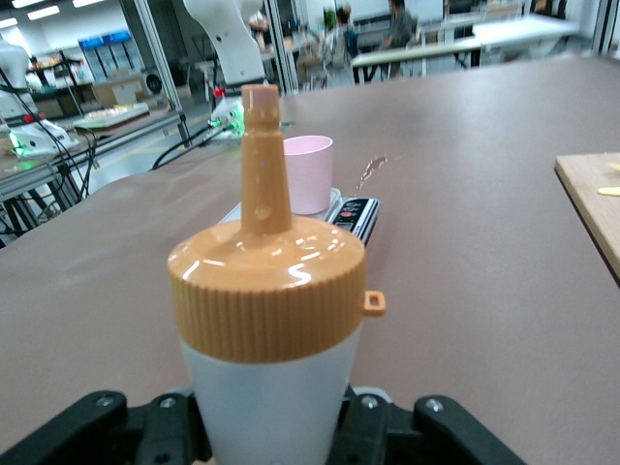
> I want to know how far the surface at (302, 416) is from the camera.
Depth: 9.0 centimetres.
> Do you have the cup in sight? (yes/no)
yes
